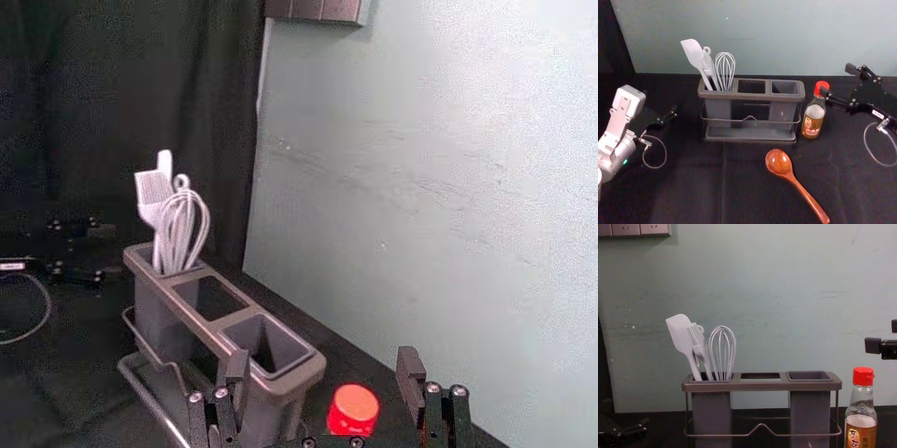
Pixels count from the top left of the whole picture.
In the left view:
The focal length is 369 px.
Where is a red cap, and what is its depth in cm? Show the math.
Pixel: (353, 404)
Edges: (330, 406), (379, 416)
Span in the image = sqrt((379 - 330)**2 + (416 - 406)**2) = 50 px
Actual span ~ 3.1 cm
Distance = focal length * actual span / span in the image = 369 * 3.1 / 50 = 22.9 cm
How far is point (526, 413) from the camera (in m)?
0.701
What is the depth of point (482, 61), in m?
0.634
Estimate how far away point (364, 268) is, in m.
0.870
